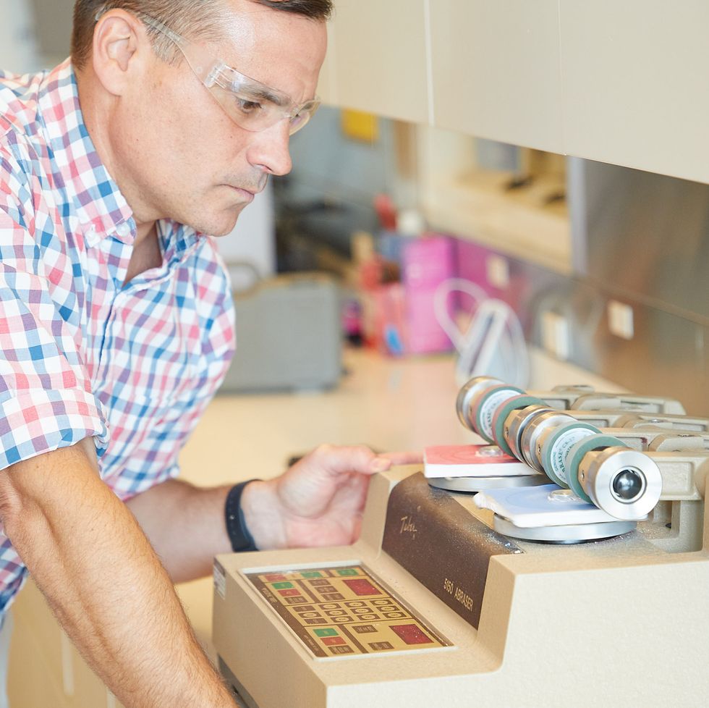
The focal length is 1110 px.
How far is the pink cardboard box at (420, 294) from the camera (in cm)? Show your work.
Edges: (427, 235), (431, 353)
True span ≈ 32.9 cm
Span in pixels = sqrt((431 - 427)^2 + (353 - 235)^2) = 118 px
Distance from the camera = focal length * true span / span in pixels = 1110 * 32.9 / 118 = 309.5 cm
